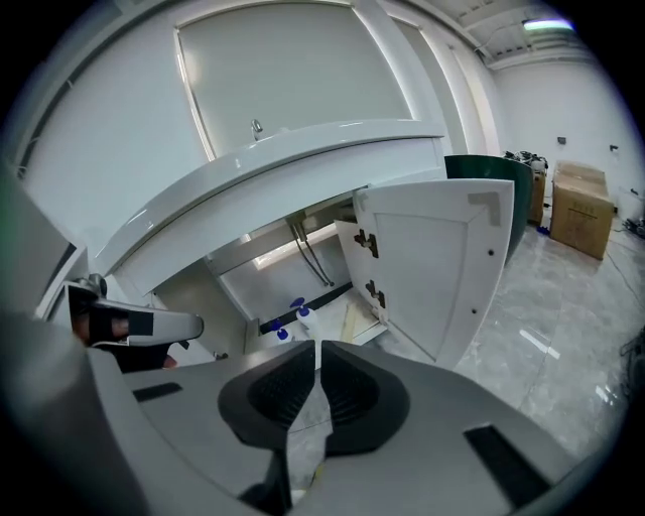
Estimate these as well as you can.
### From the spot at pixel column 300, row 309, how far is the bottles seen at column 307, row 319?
around 4.0 centimetres

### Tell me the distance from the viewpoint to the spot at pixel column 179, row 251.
around 23.8 centimetres

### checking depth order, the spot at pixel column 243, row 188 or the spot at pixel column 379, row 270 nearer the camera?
the spot at pixel column 243, row 188

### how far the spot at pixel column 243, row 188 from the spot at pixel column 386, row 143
around 34.0 centimetres

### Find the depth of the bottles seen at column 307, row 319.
around 45.0 centimetres

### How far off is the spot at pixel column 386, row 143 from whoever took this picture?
around 29.8 centimetres

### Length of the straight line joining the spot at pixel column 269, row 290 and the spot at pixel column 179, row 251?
around 61.1 centimetres

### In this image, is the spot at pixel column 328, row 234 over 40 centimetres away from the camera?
yes

